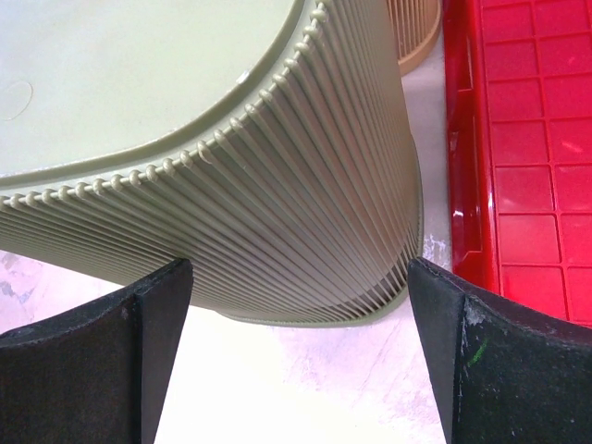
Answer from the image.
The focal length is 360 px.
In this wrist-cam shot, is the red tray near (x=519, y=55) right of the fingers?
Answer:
yep
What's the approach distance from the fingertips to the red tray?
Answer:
~21.7 centimeters
